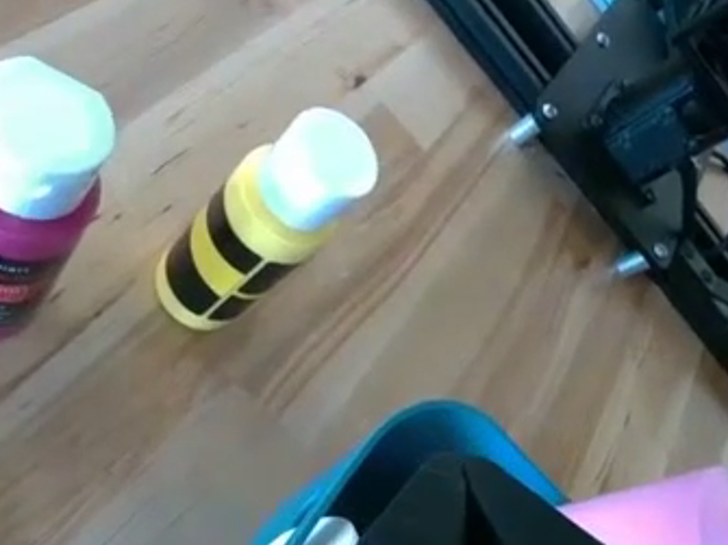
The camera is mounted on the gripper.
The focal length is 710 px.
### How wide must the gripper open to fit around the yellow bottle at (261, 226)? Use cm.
3 centimeters

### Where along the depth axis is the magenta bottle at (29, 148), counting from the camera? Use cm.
The camera is 14 centimeters from the magenta bottle at (29, 148).

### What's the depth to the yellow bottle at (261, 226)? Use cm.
20 centimeters from the camera.

